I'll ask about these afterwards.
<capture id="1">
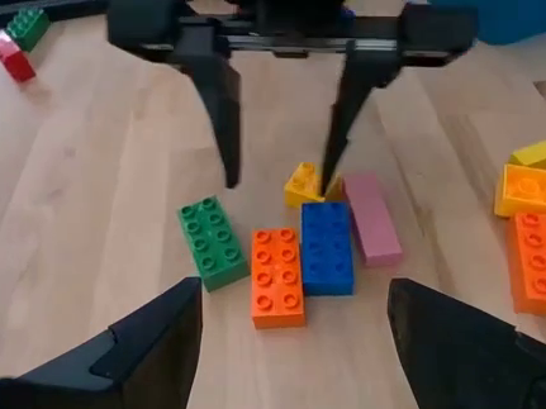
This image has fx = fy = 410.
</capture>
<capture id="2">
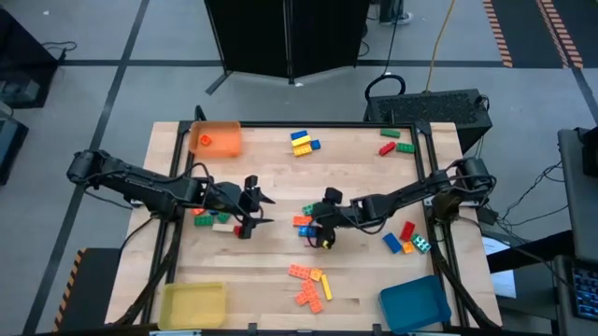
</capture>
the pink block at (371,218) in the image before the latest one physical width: 3 centimeters
